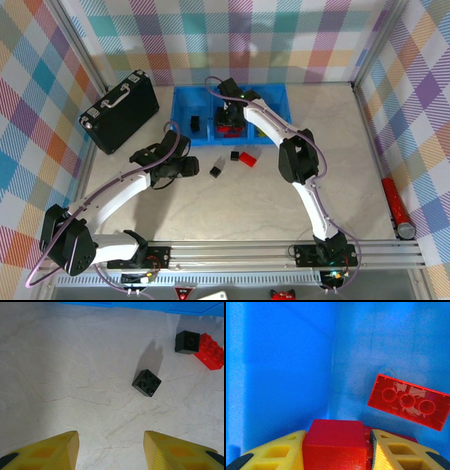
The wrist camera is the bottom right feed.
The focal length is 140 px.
**What is the Euclidean distance between the point at column 294, row 440 and the red brick at column 333, row 442?**
22 millimeters.

**Is the red brick at column 333, row 442 nearer than 180 millimeters to the camera or not? True or false?**
True.

**The point at column 294, row 440 is how far from the camera?**
75 millimeters.

**The point at column 265, row 393 — depth?**
71 millimeters.

**In this picture, how far from the camera is the point at column 430, row 352?**
132 millimeters.

**What's the length of the vector from the point at column 292, row 439 to the point at column 265, row 393?**
30 millimeters.

**Estimate the distance between the camera and the point at column 292, row 439.**
78 millimeters.

